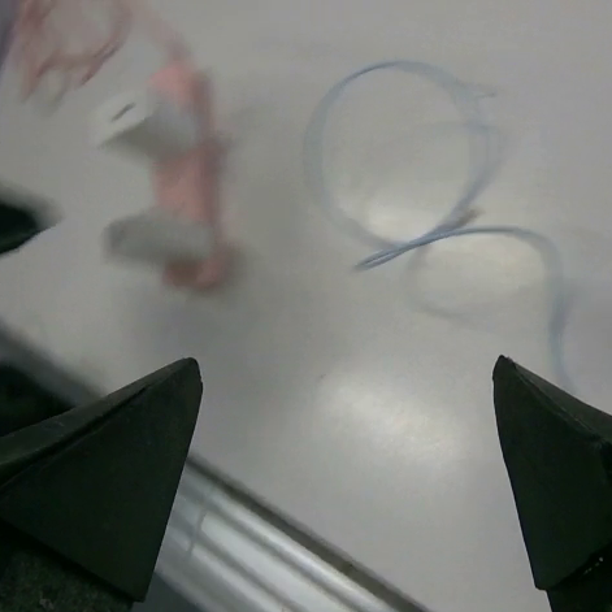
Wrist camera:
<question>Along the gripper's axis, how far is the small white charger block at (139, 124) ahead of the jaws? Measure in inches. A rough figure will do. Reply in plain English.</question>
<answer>The approach-axis offset between the TCP and the small white charger block at (139, 124) is 11 inches.</answer>
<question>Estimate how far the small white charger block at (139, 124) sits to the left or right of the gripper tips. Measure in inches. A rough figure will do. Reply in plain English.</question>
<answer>Taken left-right from the claw, the small white charger block at (139, 124) is located 7 inches to the left.</answer>
